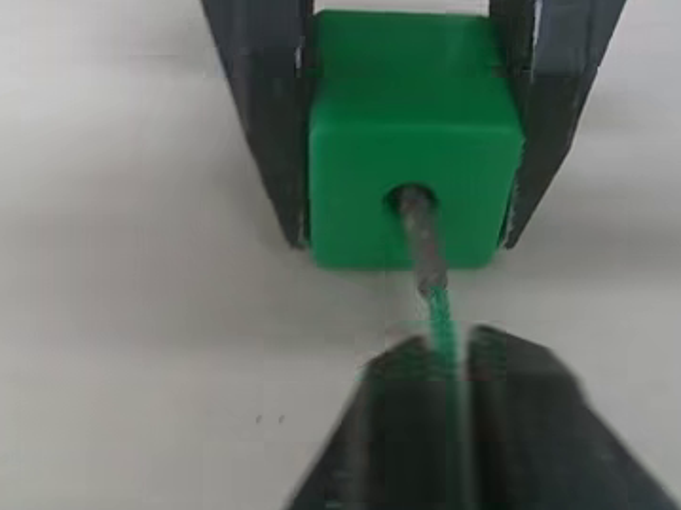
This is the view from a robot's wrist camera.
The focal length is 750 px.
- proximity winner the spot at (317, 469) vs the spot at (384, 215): the spot at (317, 469)
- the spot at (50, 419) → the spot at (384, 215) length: 54 mm
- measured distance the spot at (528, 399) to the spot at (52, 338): 72 mm
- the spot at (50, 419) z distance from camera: 103 mm
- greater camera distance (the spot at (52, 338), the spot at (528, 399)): the spot at (52, 338)
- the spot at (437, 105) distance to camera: 100 mm
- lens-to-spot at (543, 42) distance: 95 mm
